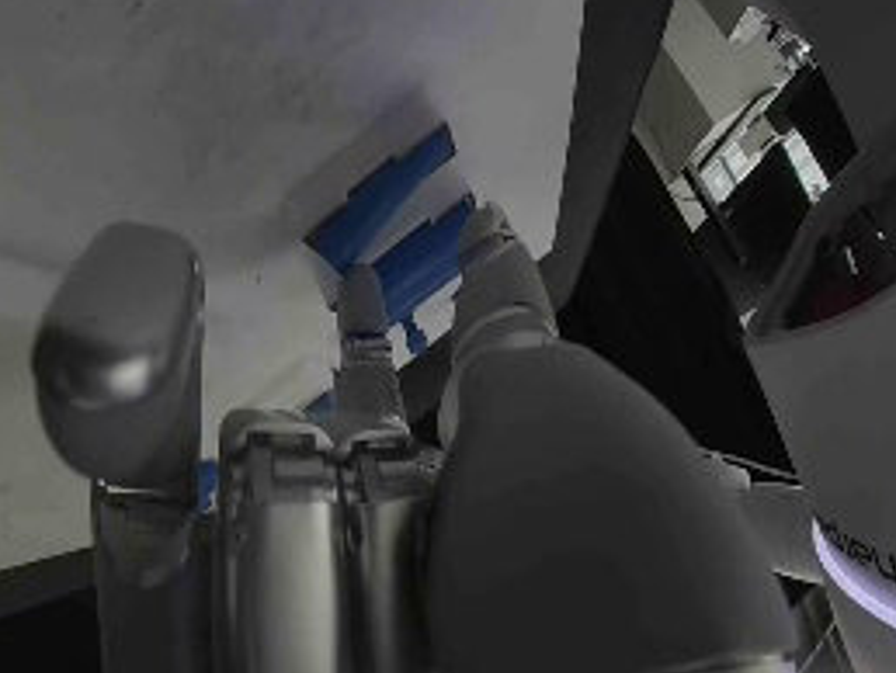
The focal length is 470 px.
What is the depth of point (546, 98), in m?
0.19
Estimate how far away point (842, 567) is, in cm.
20.1
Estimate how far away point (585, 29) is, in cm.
16.2
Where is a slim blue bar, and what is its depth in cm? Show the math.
Location: (390, 185)
Opposite edges: (323, 257), (449, 132)
Size in the image = sqrt((449 - 323)^2 + (257 - 132)^2) = 177 px
Actual size ≈ 5.2 cm
Depth = focal length * actual size / size in the image = 470 * 5.2 / 177 = 13.8 cm
